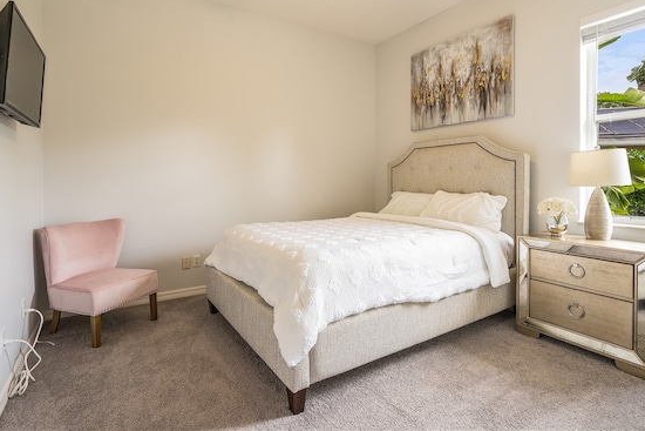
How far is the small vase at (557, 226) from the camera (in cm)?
231.6
